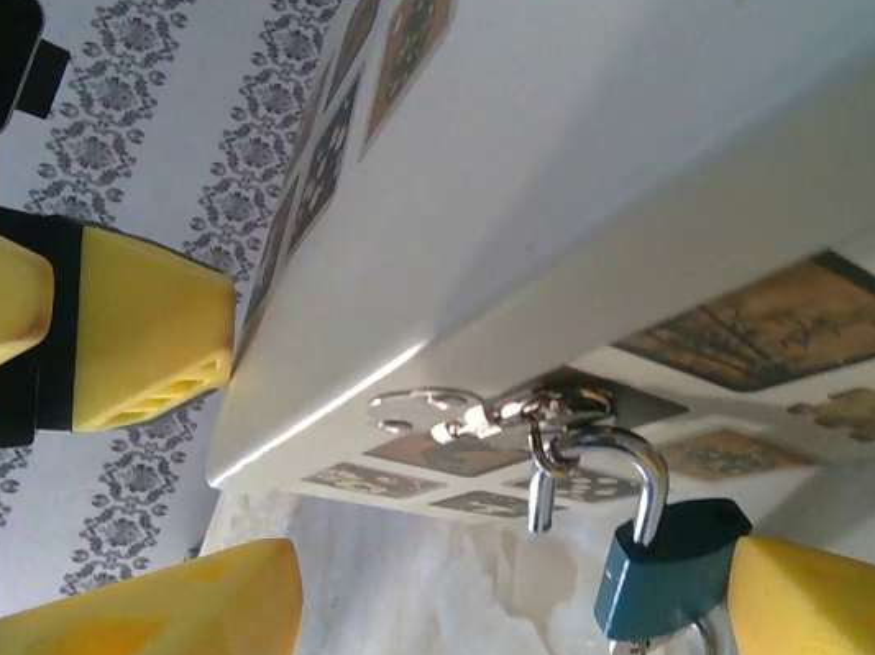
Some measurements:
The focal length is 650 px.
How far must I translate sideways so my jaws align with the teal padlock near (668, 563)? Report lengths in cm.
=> It comes to 2.5 cm right.
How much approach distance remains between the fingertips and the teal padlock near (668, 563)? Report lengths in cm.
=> I'd say 1.0 cm.
